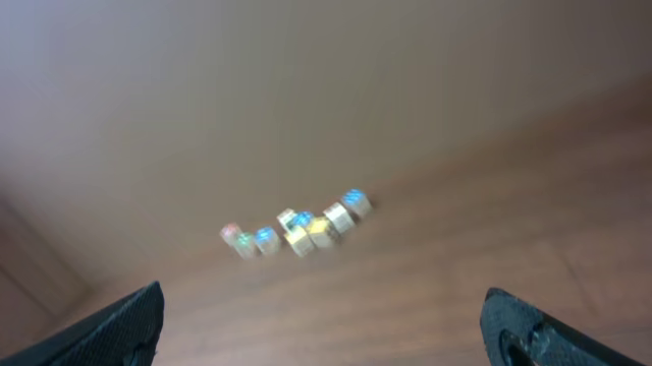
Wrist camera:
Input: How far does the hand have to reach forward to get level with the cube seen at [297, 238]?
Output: 14.4 inches.
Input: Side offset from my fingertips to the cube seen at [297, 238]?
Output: 1.7 inches to the left.
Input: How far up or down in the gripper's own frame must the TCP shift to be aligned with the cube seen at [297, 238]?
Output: 8.9 inches down.
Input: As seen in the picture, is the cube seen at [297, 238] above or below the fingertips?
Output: Above.
